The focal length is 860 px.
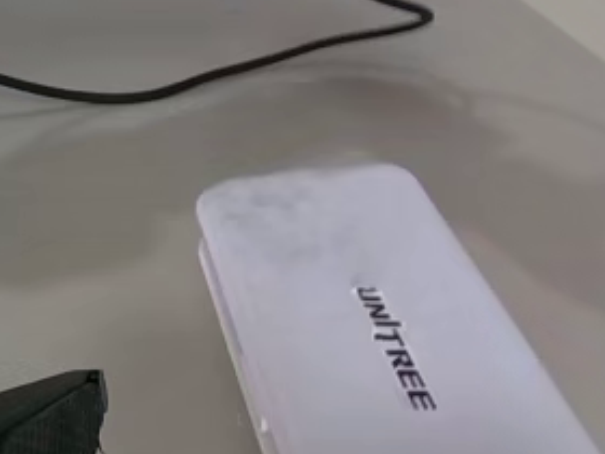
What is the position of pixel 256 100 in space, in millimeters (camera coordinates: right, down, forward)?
(-22, -59, 416)

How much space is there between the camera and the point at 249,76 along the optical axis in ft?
1.42

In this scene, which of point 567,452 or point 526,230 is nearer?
point 567,452

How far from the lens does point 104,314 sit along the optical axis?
0.30m

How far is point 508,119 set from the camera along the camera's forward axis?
1.365ft

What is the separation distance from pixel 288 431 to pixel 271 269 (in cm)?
7.0

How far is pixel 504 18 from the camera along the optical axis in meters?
0.51

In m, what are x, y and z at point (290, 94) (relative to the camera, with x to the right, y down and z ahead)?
(-0.005, -0.063, 0.421)

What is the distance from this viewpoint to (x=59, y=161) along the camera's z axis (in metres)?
0.37

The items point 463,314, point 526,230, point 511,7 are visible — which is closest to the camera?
point 463,314

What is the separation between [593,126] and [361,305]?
0.20 meters

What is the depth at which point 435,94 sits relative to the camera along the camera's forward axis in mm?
430

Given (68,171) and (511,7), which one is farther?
(511,7)

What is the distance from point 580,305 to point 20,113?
0.851ft

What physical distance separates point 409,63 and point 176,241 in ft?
0.60

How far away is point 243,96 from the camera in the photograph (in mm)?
420

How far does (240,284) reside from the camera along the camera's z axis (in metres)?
0.28

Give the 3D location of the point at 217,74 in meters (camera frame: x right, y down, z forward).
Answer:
(-0.041, -0.074, 0.430)

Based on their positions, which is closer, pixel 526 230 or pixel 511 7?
pixel 526 230

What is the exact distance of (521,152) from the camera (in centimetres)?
39.3

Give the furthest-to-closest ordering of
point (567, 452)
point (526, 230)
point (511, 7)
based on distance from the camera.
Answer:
point (511, 7) → point (526, 230) → point (567, 452)

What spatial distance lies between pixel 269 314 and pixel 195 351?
34 mm

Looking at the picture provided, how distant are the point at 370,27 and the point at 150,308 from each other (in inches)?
9.70
